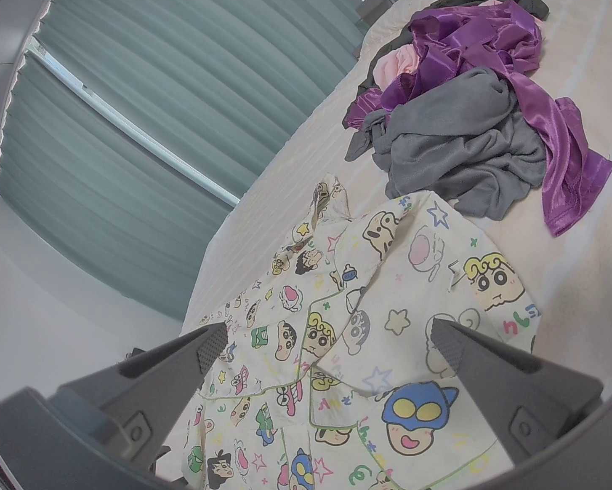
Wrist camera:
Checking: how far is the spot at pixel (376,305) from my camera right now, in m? 0.19 m
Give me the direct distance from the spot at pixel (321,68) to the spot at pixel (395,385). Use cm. 170 cm
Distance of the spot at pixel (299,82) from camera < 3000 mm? Yes
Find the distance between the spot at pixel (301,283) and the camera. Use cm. 31 cm
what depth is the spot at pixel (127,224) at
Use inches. 61 in
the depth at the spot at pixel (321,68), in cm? 121 cm
